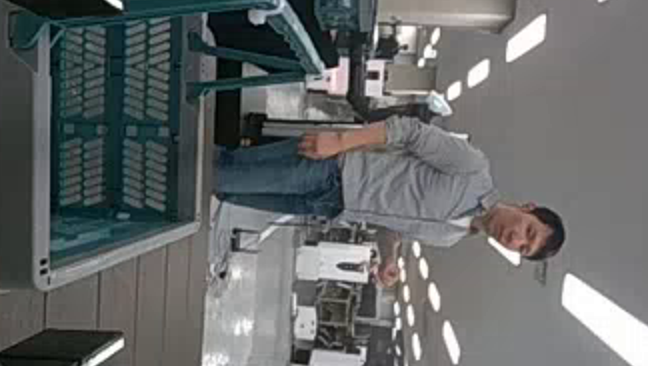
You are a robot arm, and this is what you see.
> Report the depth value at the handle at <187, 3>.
19.5 centimeters
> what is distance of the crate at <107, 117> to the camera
40.3 centimeters
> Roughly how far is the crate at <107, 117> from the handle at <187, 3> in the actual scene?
25.1 centimeters
